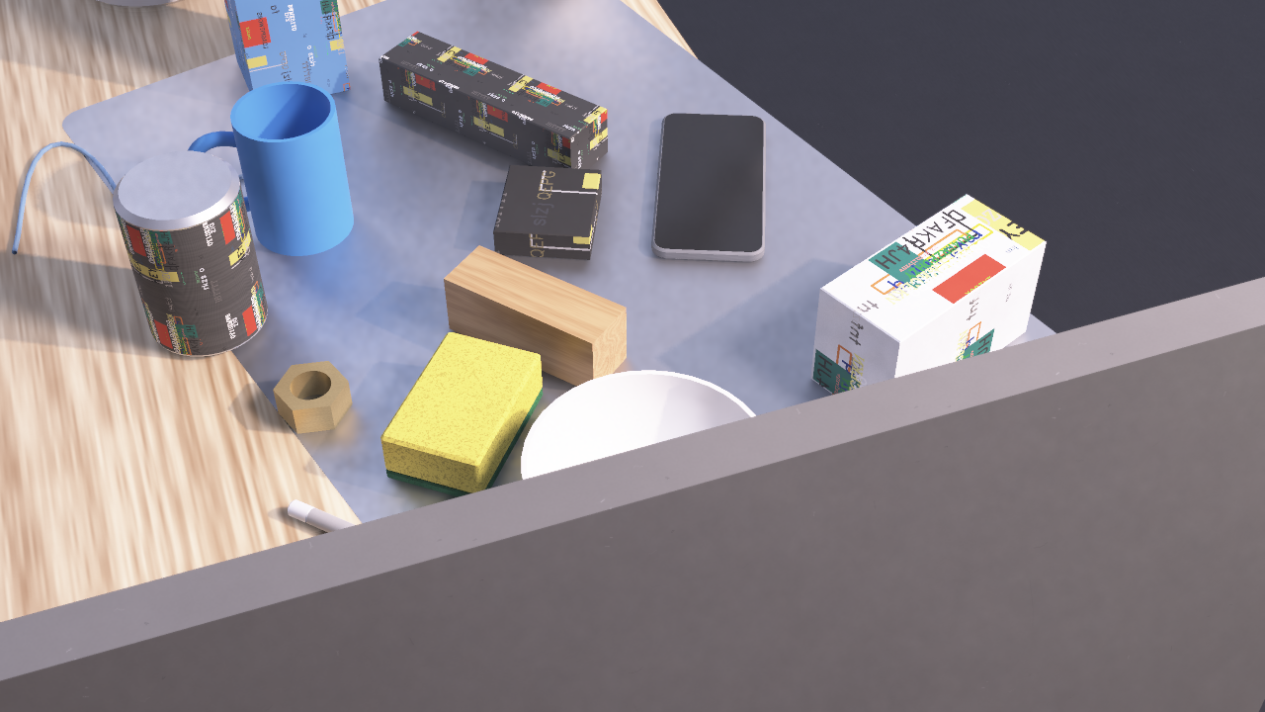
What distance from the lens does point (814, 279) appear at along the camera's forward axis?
1044mm

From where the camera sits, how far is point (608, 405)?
3.003ft

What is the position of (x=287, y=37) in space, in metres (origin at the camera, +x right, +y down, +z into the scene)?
(-0.249, -0.230, 1.149)

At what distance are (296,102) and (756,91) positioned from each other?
1334 mm

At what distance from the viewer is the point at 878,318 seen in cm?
90.6

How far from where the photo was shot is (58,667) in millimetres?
432

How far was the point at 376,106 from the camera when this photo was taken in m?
1.184

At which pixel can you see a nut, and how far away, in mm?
(310, 385), 963 mm

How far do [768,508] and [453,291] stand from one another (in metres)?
0.518

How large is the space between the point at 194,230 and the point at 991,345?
0.484 m

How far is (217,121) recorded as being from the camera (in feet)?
3.844

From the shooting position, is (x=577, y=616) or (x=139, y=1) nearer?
(x=577, y=616)

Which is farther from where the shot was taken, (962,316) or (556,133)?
(556,133)

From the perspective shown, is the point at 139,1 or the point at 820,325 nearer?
the point at 820,325

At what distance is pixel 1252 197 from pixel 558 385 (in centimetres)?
146.5

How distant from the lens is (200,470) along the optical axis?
926 millimetres

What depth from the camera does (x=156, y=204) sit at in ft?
3.042

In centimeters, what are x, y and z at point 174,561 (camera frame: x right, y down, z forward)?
(-25.3, 11.3, 87.8)
